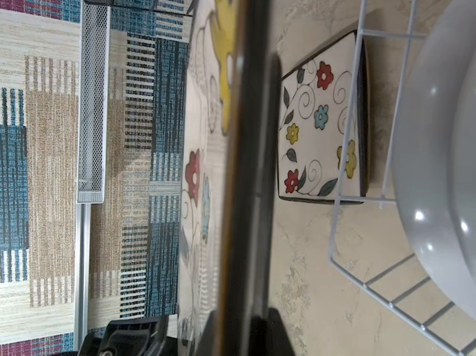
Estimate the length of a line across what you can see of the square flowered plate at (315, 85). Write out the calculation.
Physical size ≈ 21.9 cm
Edges: (322, 48), (322, 201)
Apparent size = 201 - 48 = 153 px
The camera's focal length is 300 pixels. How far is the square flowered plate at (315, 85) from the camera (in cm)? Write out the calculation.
Depth = focal length · physical size / apparent size = 300 · 21.9 / 153 = 42.9 cm
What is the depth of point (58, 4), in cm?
61.4
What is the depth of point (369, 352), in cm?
39.6
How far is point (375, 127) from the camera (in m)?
0.40
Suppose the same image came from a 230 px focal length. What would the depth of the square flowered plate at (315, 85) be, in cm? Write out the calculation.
Depth = focal length · physical size / apparent size = 230 · 21.9 / 153 = 32.9 cm
